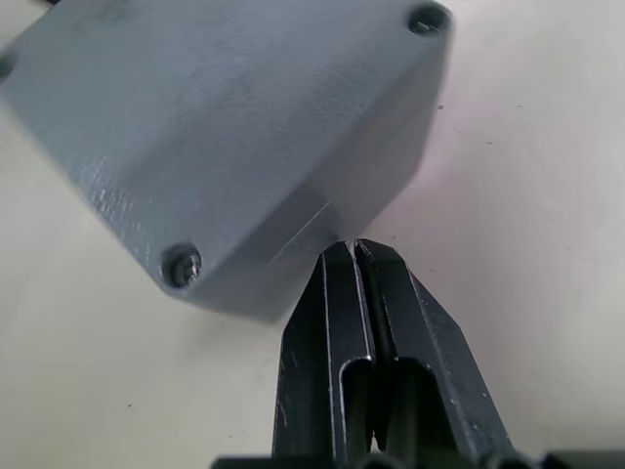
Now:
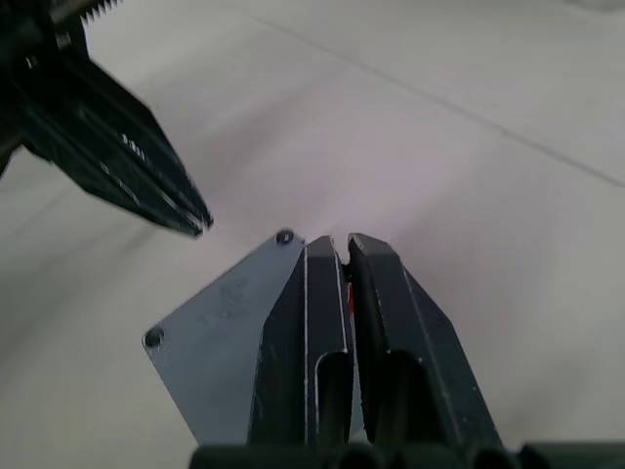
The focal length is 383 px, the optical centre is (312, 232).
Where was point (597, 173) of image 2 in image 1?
out of view
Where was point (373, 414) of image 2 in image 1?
on the gripper
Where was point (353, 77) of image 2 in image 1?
out of view
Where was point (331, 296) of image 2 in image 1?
on the gripper
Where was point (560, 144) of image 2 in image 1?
out of view
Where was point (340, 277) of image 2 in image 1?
on the gripper
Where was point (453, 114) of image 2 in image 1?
out of view
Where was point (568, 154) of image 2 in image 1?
out of view
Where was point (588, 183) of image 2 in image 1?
out of view
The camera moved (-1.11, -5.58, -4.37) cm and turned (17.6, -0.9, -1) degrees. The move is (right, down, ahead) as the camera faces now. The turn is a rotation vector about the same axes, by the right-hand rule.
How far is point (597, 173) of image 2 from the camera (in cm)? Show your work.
Same point in image 1: out of view, so can't triangulate
Depth by eye ≈ 21.5 cm
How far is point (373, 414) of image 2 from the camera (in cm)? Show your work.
Same point in image 1: it moves with the camera, so can't triangulate
Depth by eye ≈ 6.7 cm
